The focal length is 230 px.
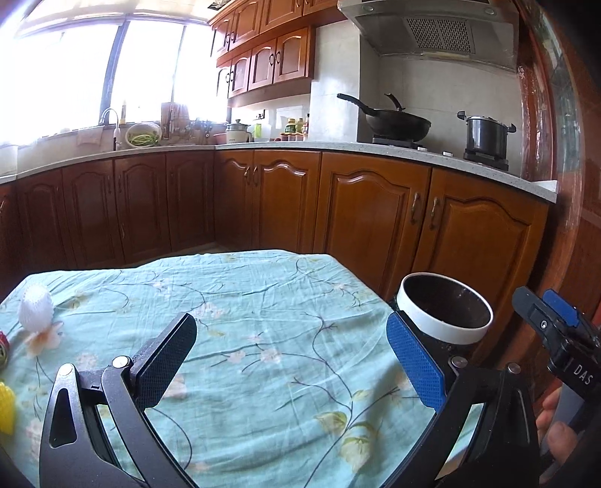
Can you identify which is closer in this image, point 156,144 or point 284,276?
point 284,276

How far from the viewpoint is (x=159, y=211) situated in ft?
4.368

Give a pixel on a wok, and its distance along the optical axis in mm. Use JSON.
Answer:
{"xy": [394, 122], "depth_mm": 808}

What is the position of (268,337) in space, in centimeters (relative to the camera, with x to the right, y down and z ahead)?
(-2.8, 12.3, 29.7)

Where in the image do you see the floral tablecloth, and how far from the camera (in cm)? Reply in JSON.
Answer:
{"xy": [262, 300], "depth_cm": 37.9}

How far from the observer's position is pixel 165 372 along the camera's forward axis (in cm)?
7.4

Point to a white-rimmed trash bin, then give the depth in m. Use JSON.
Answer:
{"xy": [444, 315], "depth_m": 0.416}

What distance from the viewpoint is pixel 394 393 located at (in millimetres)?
207

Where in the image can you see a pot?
(486, 136)

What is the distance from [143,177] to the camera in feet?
3.895

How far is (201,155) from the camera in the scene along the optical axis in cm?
142.1

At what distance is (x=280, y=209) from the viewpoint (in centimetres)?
115.8

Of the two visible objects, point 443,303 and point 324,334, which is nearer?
point 324,334

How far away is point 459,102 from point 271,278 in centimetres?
132.6

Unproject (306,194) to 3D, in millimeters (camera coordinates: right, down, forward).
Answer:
(77, -233, 1023)

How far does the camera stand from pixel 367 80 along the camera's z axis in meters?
1.000

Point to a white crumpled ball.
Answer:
(36, 309)

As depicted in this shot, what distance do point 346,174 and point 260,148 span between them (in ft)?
1.787

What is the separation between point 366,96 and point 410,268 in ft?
3.092

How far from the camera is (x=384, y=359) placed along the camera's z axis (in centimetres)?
25.4

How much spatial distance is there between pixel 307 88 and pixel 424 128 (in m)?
0.934

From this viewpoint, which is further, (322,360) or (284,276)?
(284,276)
